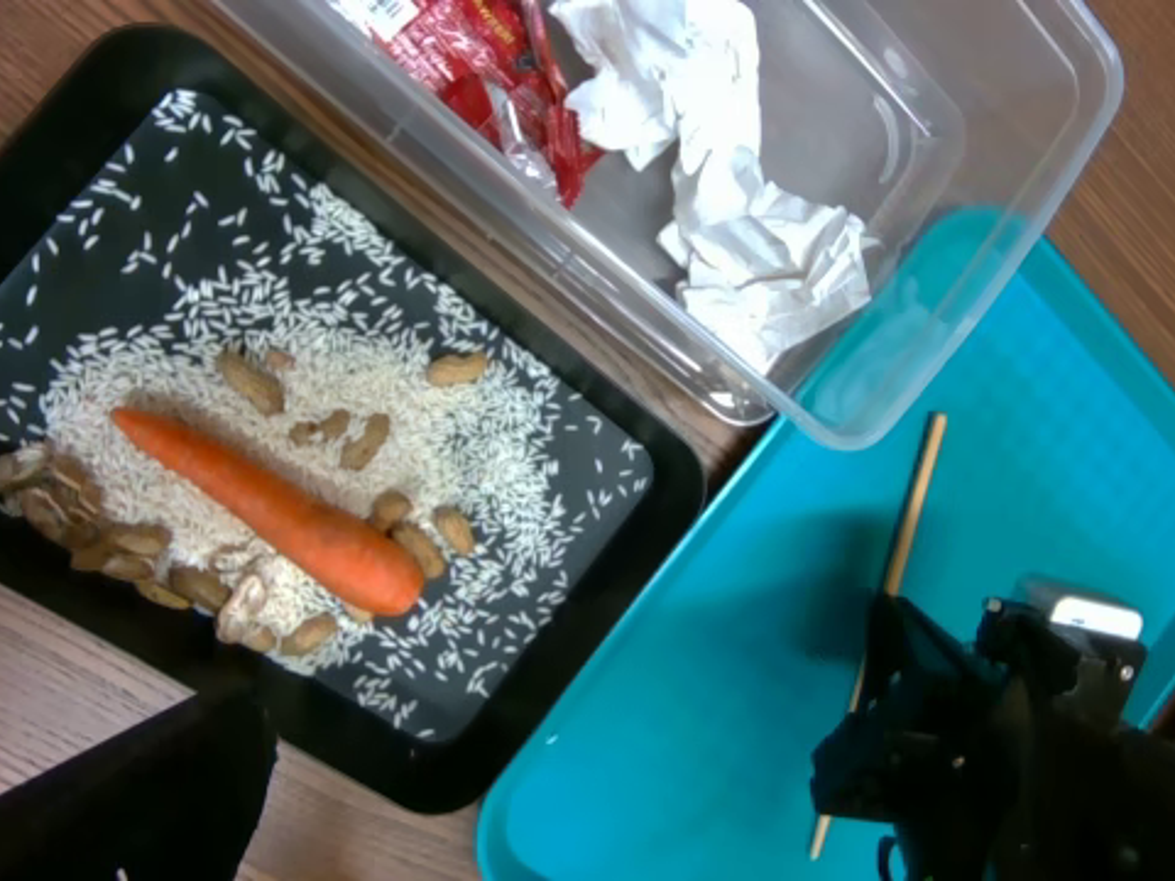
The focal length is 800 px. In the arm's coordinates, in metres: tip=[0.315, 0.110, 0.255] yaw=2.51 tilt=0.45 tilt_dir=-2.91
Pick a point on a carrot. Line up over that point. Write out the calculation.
Carrot: pixel (346, 554)
Where the gripper would land: (469, 451)
Gap right in the image ~ -0.049 m
Gap up in the image ~ -0.036 m
Image right, in the arm's axes = (cos(yaw), sin(yaw)) = (cos(2.51), sin(2.51)) = (-0.807, 0.590)
Image up, in the arm's axes = (-sin(yaw), cos(yaw)) = (-0.590, -0.807)
Move = gap right * image right + gap up * image up = -0.049 * (-0.807, 0.590) + (-0.036) * (-0.590, -0.807) = (0.061, 0.000) m
Goal = tip + move = (0.315, 0.110) + (0.061, 0.000) = (0.376, 0.110) m
Length of the move = sqrt(0.061**2 + 0.000**2) = 0.061 m
Lined up before the move (within 0.02 m)? 0.061 >= 0.02, so no
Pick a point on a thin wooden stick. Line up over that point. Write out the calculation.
Thin wooden stick: pixel (938, 419)
Where the gripper would land: (469, 451)
Gap right in the image ~ 0.233 m
Gap up in the image ~ 0.010 m
Image right, in the arm's axes = (cos(yaw), sin(yaw)) = (cos(2.51), sin(2.51)) = (-0.807, 0.590)
Image up, in the arm's axes = (-sin(yaw), cos(yaw)) = (-0.590, -0.807)
Move = gap right * image right + gap up * image up = 0.233 * (-0.807, 0.590) + 0.010 * (-0.590, -0.807) = (-0.194, 0.129) m
Goal = tip + move = (0.315, 0.110) + (-0.194, 0.129) = (0.121, 0.239) m
Length of the move = sqrt((-0.194)**2 + 0.129**2) = 0.233 m
Lined up before the move (within 0.02 m)? 0.233 >= 0.02, so no
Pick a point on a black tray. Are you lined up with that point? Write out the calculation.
Black tray: pixel (145, 62)
Where the gripper would land: (469, 451)
Gap right in the image ~ -0.112 m
Gap up in the image ~ 0.145 m
Image right, in the arm's axes = (cos(yaw), sin(yaw)) = (cos(2.51), sin(2.51)) = (-0.807, 0.590)
Image up, in the arm's axes = (-sin(yaw), cos(yaw)) = (-0.590, -0.807)
Move = gap right * image right + gap up * image up = -0.112 * (-0.807, 0.590) + 0.145 * (-0.590, -0.807) = (0.005, -0.183) m
Goal = tip + move = (0.315, 0.110) + (0.005, -0.183) = (0.320, -0.073) m
Length of the move = sqrt(0.005**2 + (-0.183)**2) = 0.183 m
Lined up (within 0.02 m)? 0.183 >= 0.02, so no
